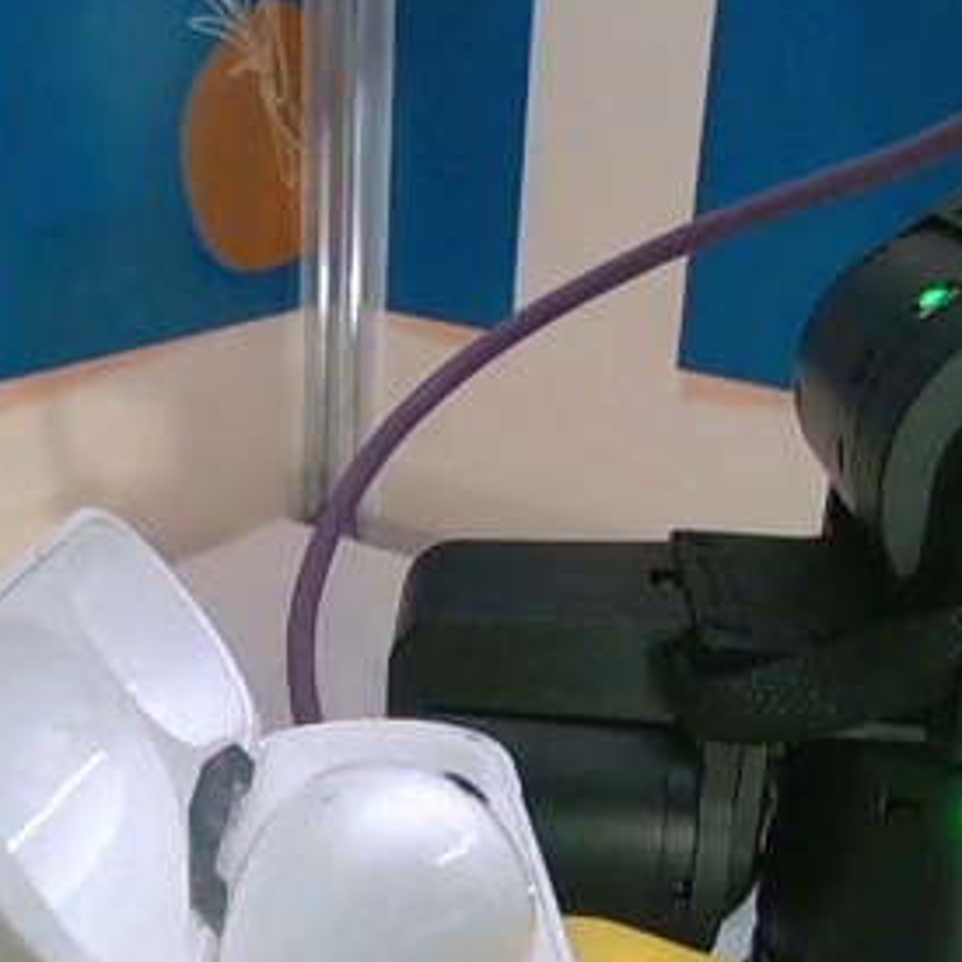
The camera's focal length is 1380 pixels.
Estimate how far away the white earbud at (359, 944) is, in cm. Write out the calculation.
Physical size ≈ 1.5 cm
Opposite edges: (222, 944), (533, 944)
Apparent size = 533 - 222 = 311 px
Distance = focal length * physical size / apparent size = 1380 * 1.5 / 311 = 6.7 cm
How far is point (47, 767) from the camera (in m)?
0.065
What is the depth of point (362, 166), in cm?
87.0
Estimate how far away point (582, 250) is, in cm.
80.5
